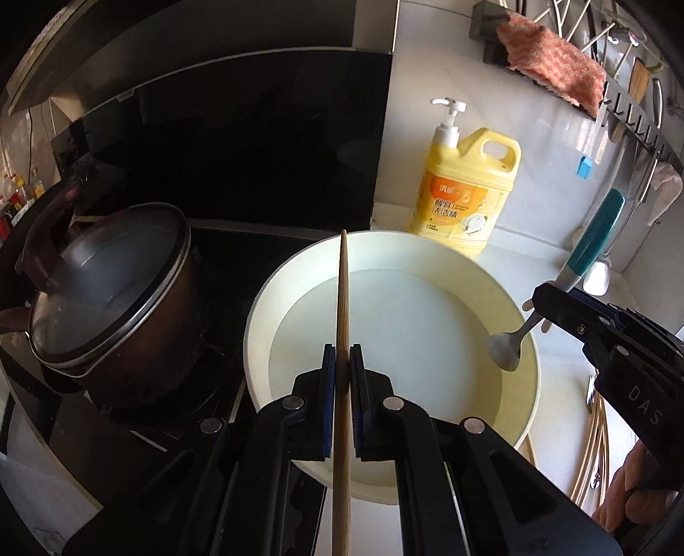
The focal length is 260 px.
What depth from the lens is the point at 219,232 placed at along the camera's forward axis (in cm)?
43.1

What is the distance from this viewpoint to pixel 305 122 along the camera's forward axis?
0.961 feet

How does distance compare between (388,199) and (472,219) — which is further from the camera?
(388,199)

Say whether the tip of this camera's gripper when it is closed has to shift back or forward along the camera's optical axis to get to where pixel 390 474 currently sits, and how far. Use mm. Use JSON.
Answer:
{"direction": "forward", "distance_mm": 53}

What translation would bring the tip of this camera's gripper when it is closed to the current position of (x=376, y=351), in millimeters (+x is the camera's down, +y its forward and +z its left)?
(34, 138, -36)

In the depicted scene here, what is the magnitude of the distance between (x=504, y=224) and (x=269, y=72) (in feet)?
1.566

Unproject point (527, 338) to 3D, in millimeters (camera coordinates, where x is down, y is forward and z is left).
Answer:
(56, 229, -200)

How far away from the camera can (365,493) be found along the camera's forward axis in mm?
134

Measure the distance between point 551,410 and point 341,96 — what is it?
475 millimetres

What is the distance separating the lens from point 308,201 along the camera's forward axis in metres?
0.384

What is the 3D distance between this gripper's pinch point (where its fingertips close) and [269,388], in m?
0.136

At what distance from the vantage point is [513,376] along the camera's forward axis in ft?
0.761

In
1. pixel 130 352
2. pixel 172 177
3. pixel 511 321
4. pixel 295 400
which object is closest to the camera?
pixel 295 400

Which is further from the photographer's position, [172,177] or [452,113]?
[172,177]

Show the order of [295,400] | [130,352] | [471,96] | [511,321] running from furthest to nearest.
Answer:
1. [471,96]
2. [511,321]
3. [130,352]
4. [295,400]

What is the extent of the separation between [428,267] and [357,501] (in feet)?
0.944

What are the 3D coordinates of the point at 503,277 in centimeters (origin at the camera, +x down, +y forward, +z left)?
(-1.6, 39.7, -28.3)

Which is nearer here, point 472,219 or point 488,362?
point 488,362

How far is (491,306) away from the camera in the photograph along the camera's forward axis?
0.932 feet

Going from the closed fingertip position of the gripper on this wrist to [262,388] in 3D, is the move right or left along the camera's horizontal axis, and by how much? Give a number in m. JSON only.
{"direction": "left", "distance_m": 0.068}

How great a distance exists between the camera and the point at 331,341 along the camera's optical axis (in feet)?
0.900

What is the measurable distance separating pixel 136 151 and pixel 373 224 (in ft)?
1.597

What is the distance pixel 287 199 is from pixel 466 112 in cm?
31.7

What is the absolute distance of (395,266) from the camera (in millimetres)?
344

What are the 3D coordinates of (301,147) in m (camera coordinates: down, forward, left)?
(-0.190, 0.321, 0.056)

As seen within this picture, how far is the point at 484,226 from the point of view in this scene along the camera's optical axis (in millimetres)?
362

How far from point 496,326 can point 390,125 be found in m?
0.328
